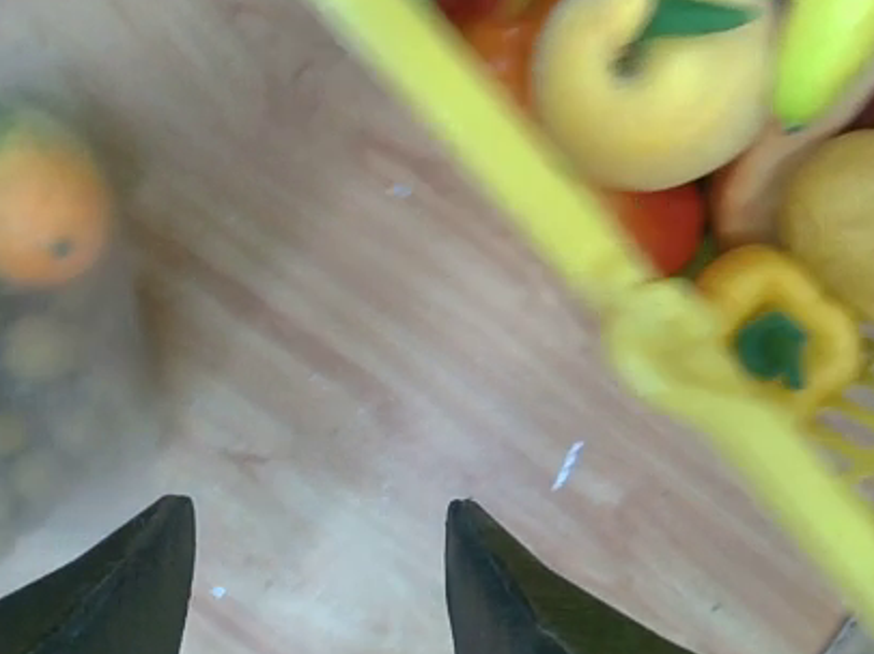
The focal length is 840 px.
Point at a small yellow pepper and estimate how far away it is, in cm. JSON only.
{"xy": [797, 338], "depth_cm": 31.8}
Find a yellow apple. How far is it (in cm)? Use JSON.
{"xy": [657, 119], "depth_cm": 25.7}
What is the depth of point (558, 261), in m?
0.169
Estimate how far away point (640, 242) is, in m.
0.320
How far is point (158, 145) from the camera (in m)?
0.395
